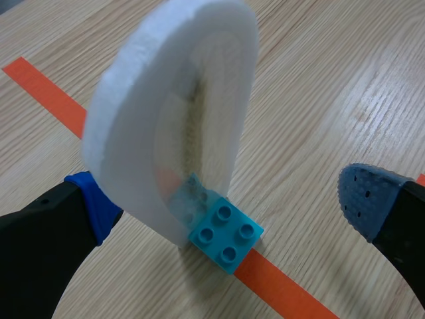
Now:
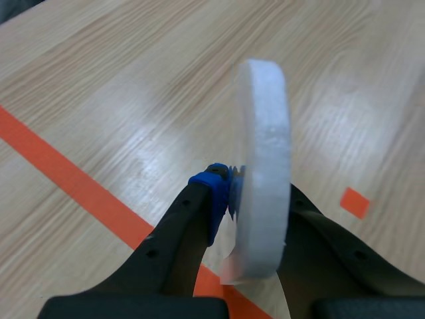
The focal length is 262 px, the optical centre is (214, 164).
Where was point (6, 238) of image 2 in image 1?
hidden
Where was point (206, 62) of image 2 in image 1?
[258, 30]
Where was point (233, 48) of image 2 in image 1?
[287, 14]
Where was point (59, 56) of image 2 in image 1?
[100, 23]
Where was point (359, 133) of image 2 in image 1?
out of view
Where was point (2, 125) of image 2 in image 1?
[47, 95]
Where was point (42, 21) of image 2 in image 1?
out of view
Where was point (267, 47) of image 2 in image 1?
[327, 12]
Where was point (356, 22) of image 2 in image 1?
out of view
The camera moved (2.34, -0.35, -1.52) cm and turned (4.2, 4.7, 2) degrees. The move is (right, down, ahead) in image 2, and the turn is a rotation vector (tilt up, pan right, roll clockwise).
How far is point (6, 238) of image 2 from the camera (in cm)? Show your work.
Same point in image 1: hidden, so can't triangulate
Estimated depth ≈ 18.5 cm
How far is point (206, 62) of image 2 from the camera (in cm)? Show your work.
Same point in image 1: (258, 30)
Lens distortion: small
With the camera's turn undone = (258, 30) rotated by (-4.2, -4.7, -2) degrees = (231, 54)
Disparity in x = 231 - 206 = 25 px
Pixels from centre = 231 - 214 = 17 px
Depth = (focal length · move right - pixels from centre · move ahead) / disparity = (262 · 2.34 - 17 · (-1.52)) / 25 = (613.08 - (-25.84)) / 25 = 638.92 / 25 = 25.6 cm
